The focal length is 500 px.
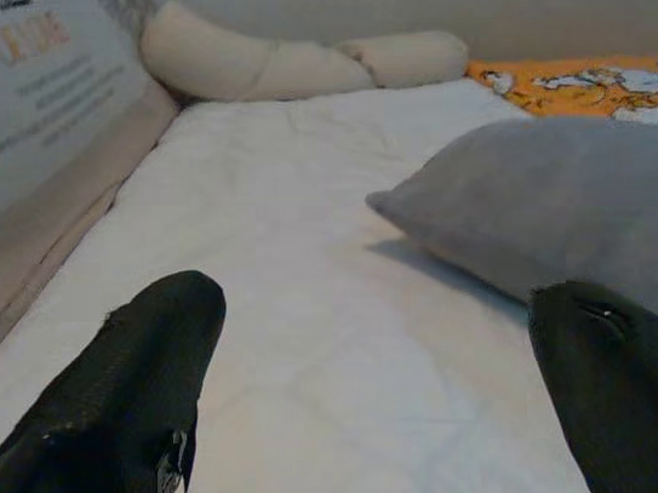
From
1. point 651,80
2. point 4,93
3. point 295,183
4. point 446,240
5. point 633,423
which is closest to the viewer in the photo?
point 633,423

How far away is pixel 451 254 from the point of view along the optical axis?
45.4 cm

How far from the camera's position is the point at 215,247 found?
0.565 metres

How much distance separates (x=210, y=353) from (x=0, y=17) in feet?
2.283

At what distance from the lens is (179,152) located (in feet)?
2.806

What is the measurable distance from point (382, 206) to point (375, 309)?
11.1 centimetres

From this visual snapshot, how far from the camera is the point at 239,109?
1043 millimetres

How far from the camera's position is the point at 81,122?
0.712 meters

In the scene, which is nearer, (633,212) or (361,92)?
(633,212)

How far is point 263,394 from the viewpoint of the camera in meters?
0.367

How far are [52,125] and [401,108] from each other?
0.619 meters

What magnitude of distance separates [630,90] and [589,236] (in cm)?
81.0

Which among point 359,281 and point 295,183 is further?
point 295,183

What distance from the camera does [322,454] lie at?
0.320m

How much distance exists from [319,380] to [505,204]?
0.205 metres

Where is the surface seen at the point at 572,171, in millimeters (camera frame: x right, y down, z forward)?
(185, -57, 373)

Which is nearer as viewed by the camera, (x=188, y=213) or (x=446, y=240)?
(x=446, y=240)

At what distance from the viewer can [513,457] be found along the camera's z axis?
31.1 cm

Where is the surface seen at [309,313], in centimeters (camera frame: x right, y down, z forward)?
(-1.8, 6.1, 44.9)

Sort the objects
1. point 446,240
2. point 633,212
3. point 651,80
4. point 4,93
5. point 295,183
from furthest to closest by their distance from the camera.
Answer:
point 651,80
point 295,183
point 4,93
point 446,240
point 633,212

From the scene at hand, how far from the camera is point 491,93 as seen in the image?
104.6 centimetres

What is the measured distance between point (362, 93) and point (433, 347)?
0.804 meters

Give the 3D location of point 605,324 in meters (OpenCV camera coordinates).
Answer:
(0.044, 0.013, 0.078)
